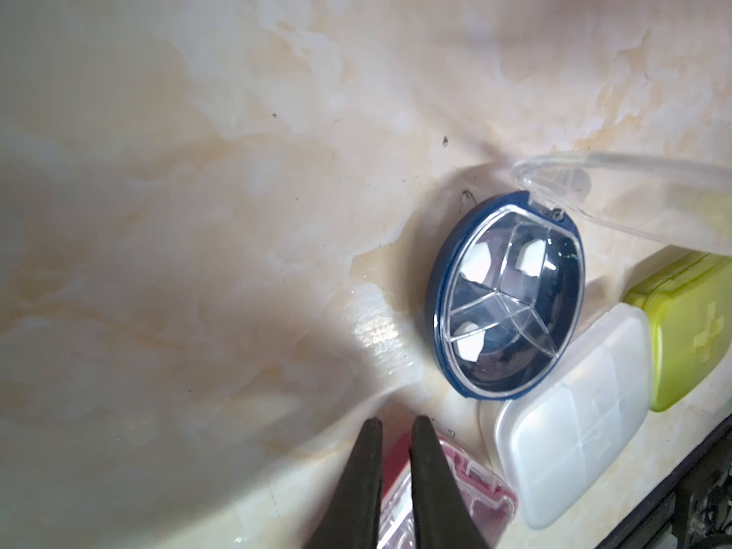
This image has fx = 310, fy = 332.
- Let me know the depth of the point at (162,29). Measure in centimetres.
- 7.1 cm
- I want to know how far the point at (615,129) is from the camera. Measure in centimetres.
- 13.5 cm
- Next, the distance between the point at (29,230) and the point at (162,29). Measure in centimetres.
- 4.9 cm
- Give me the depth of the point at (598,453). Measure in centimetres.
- 13.7 cm
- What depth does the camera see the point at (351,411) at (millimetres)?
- 107 mm
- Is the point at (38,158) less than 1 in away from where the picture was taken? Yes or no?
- no
